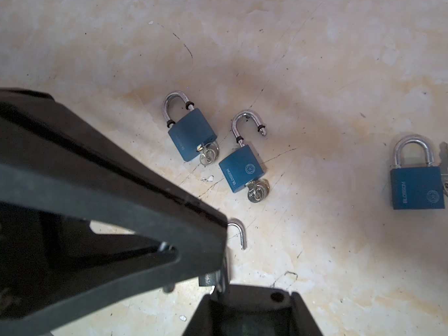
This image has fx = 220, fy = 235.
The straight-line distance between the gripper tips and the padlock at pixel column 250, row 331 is 12 millimetres.
